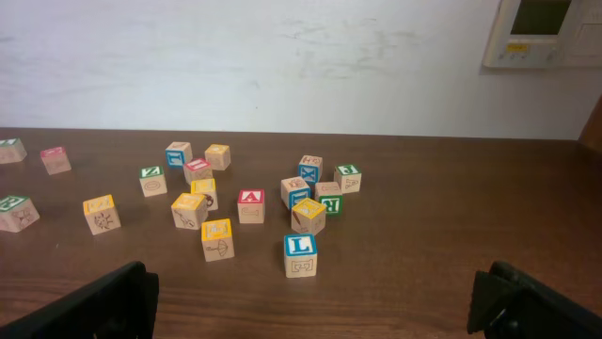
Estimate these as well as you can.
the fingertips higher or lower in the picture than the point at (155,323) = Higher
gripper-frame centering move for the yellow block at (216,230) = Left: 8.7 cm; down: 12.2 cm
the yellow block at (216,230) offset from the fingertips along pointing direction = 19.3 cm
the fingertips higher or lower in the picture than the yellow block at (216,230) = Lower
